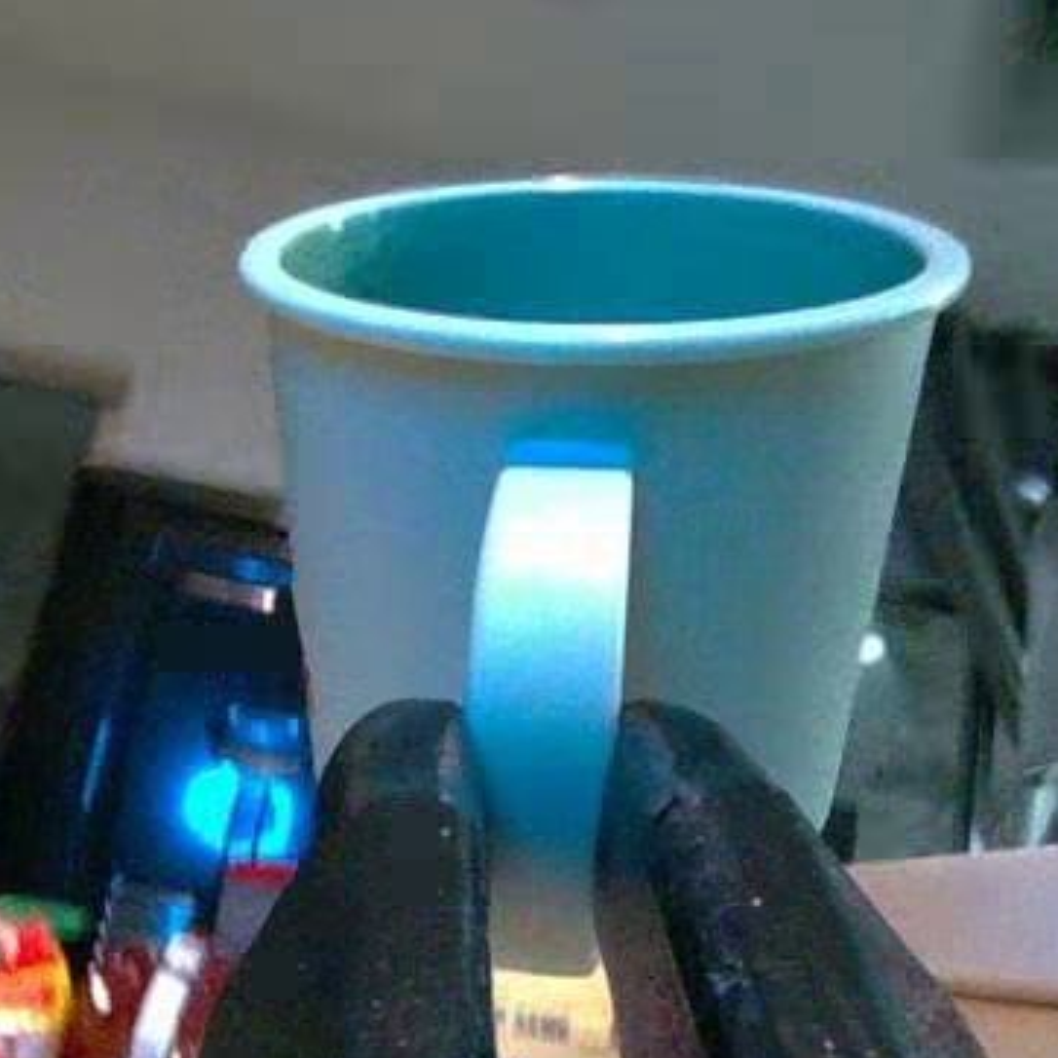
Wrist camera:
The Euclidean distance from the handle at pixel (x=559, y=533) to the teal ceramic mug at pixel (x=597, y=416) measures 1.6 cm.
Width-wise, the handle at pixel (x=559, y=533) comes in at 1.2 cm.
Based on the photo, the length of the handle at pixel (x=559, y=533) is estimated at 4.3 cm.
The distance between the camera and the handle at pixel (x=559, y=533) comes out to 9.7 cm.
